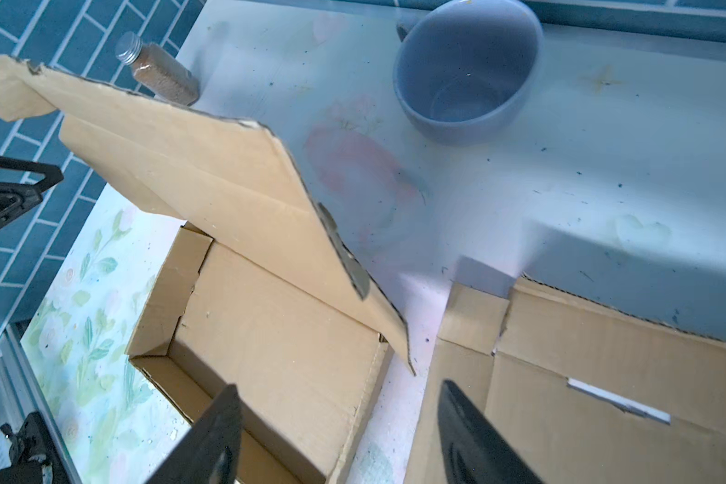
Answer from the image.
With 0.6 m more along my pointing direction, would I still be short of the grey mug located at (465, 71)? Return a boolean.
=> false
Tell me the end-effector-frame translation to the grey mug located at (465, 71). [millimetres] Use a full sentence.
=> Measured from the fingertips in the tool frame, the grey mug located at (465, 71) lies 142 mm right, 72 mm up and 293 mm forward.
